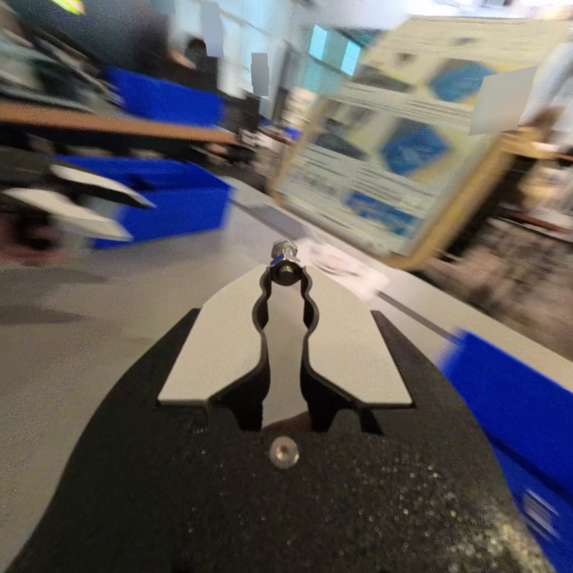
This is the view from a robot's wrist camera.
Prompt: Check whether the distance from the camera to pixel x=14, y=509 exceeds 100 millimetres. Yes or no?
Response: yes

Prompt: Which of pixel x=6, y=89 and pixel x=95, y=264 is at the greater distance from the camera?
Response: pixel x=6, y=89

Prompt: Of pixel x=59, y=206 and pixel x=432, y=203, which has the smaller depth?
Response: pixel x=59, y=206

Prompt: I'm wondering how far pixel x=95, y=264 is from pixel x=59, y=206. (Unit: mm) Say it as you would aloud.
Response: two hundred one millimetres

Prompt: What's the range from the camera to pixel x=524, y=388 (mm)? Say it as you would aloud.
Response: two hundred seventy-six millimetres

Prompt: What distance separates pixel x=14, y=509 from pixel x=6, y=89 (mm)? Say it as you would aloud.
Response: eight hundred forty millimetres

